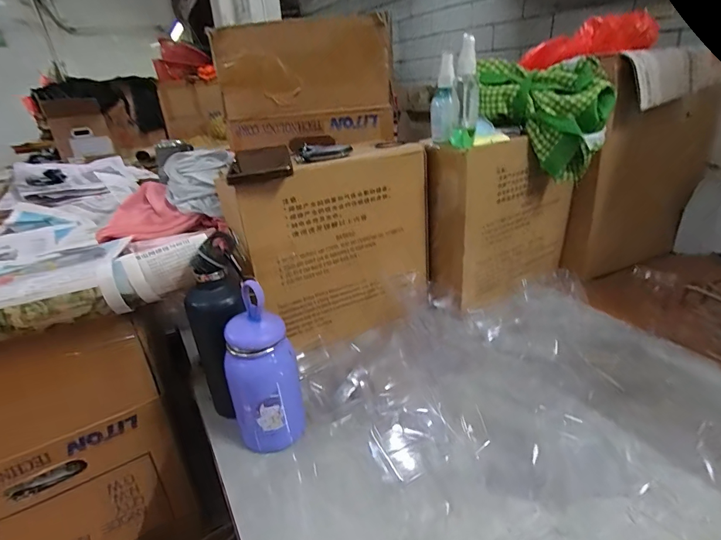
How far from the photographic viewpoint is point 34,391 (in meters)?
0.49

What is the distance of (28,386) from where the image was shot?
0.48m

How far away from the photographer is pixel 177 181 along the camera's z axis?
641mm

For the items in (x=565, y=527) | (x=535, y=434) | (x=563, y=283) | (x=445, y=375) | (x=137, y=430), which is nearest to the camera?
(x=565, y=527)

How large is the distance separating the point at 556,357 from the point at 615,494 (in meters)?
0.19

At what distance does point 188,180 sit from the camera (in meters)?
0.63

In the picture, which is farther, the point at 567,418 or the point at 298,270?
the point at 298,270

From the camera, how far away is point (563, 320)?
2.028ft

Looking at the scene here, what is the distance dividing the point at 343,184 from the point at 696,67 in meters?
0.64

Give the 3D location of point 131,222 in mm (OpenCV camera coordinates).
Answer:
(-353, -74, 621)

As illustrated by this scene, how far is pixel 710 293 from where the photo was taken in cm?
65.5

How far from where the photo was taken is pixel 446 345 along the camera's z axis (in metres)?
0.56

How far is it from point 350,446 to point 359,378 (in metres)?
0.08

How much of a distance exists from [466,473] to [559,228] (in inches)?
20.21

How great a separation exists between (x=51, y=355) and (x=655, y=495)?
0.66 meters

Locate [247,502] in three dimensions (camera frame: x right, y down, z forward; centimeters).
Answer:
(-11.3, 23.2, 40.2)

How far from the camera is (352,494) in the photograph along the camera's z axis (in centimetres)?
40.7

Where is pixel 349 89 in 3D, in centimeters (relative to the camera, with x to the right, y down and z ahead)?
(-2.4, -39.2, 87.7)

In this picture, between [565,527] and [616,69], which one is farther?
[616,69]

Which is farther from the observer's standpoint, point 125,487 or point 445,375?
point 125,487

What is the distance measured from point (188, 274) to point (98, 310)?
95mm

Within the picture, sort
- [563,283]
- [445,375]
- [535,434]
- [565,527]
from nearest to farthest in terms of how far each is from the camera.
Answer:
[565,527] → [535,434] → [445,375] → [563,283]

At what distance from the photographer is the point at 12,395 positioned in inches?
18.88
